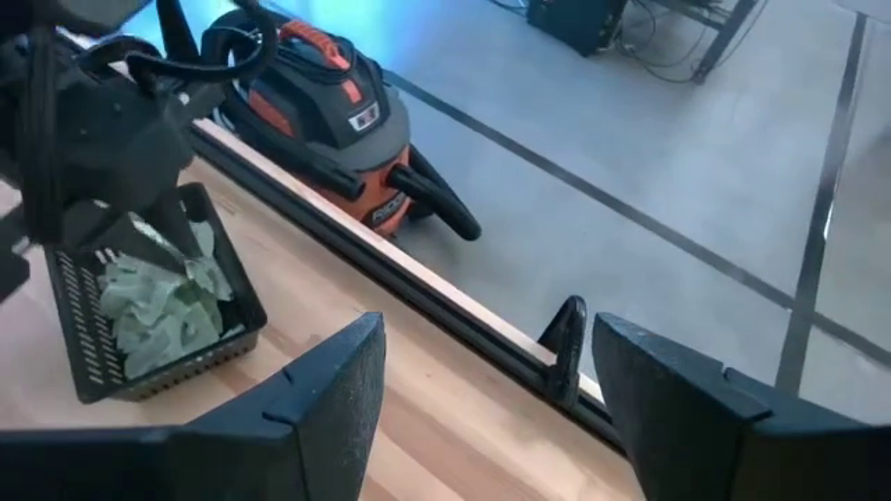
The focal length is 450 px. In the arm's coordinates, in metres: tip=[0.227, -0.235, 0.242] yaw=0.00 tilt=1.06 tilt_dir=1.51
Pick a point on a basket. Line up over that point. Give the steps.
Basket: pixel (75, 270)
Going straight down, the gripper lands: below the picture
Error right in the picture ≈ -0.278 m
Error up in the picture ≈ 0.152 m
Picture right, in the arm's axes = (cos(yaw), sin(yaw)) = (cos(0.00), sin(0.00)) = (1.000, 0.000)
Picture up, in the arm's axes = (-sin(yaw), cos(yaw)) = (0.000, 1.000)
Move = error right × picture right + error up × picture up = -0.278 × (1.000, 0.000) + 0.152 × (0.000, 1.000) = (-0.278, 0.152) m
Target = tip + move = (0.227, -0.235) + (-0.278, 0.152) = (-0.051, -0.083) m
Length of the move = √((-0.278)² + 0.152²) = 0.317 m
Already lined up (within 0.02 m)? 0.317 ≥ 0.02, so no
